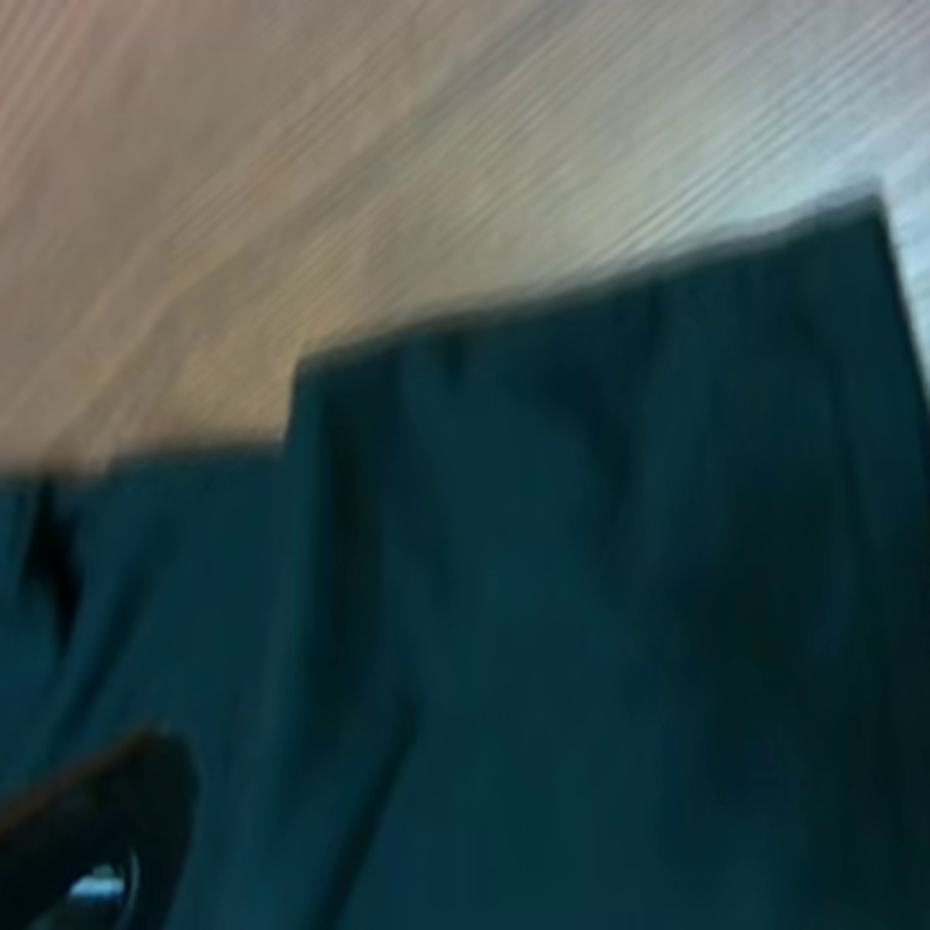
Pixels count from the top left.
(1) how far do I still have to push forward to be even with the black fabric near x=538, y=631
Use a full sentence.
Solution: Looking down the gripper's axis, the fingertips are behind the black fabric near x=538, y=631 by 0.132 m.
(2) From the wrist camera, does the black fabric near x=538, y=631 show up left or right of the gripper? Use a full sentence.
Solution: The side of the gripper that the black fabric near x=538, y=631 is on is the left.
